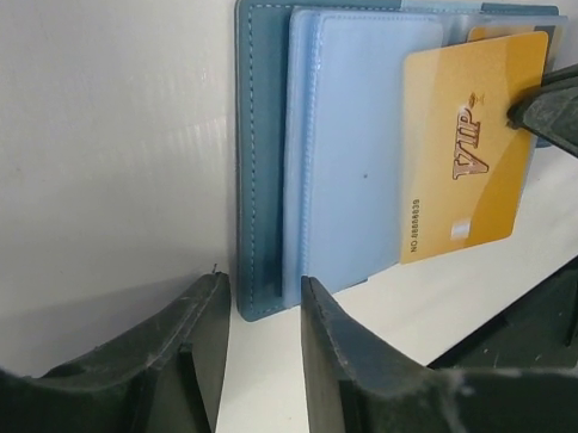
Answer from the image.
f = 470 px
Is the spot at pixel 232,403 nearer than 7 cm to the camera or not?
no
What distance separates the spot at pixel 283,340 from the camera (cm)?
18.1 cm
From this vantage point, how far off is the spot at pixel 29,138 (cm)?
10.3 cm
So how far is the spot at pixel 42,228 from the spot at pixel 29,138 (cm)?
2.2 cm
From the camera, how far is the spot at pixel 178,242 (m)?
0.136 m
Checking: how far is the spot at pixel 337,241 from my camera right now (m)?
0.163 m
